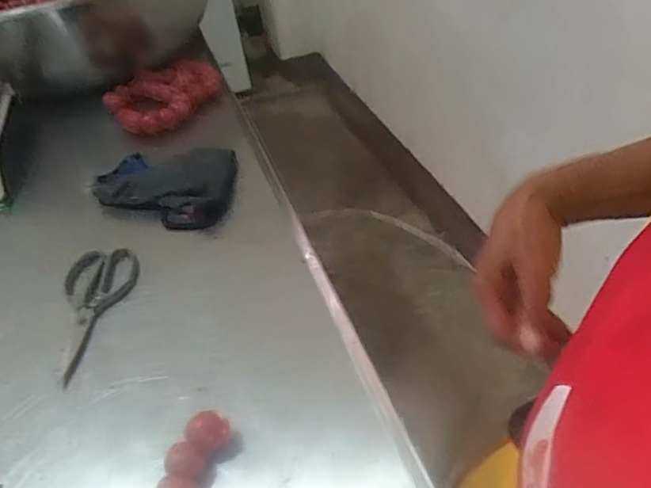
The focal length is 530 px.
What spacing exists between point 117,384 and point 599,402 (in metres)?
0.505

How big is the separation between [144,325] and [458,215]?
4.521 ft

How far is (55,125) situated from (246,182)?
0.446 metres

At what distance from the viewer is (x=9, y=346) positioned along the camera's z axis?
2.146 ft

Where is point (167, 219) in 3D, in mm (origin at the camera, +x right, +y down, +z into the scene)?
(-232, -35, 776)

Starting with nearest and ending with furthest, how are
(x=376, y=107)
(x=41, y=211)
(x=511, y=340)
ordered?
(x=511, y=340)
(x=41, y=211)
(x=376, y=107)

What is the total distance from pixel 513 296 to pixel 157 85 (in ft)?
2.795

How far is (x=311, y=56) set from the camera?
2604 millimetres

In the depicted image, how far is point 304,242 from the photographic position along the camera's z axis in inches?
26.72

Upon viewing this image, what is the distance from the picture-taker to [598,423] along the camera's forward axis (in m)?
0.229

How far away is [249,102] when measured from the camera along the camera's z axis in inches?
100.19

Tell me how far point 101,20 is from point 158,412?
2.644 feet

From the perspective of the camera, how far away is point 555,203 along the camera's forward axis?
41.9cm

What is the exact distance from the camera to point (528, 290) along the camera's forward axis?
40.3cm

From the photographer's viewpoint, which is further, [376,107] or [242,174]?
[376,107]

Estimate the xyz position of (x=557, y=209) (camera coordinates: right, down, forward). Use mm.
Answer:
(183, -27, 419)

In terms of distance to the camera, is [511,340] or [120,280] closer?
[511,340]

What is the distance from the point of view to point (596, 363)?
9.87 inches

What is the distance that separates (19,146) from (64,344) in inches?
19.27

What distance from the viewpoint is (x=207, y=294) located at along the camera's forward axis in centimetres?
68.8

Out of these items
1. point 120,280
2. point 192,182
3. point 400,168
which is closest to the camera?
point 120,280

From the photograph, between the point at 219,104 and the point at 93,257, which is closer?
the point at 93,257

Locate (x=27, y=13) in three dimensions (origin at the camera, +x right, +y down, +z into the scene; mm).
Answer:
(-498, -386, 884)
